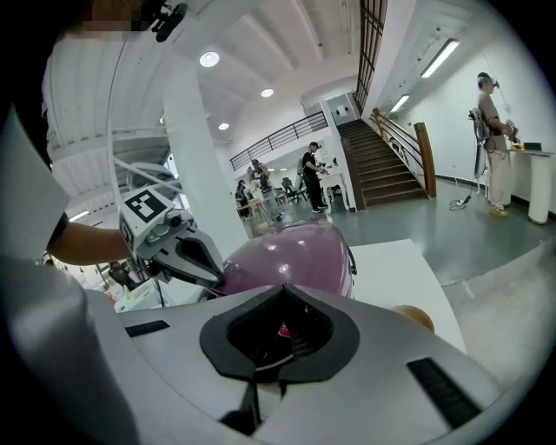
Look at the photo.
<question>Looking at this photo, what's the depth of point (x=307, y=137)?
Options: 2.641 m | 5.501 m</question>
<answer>5.501 m</answer>
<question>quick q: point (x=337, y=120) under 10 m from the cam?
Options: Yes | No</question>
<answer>Yes</answer>
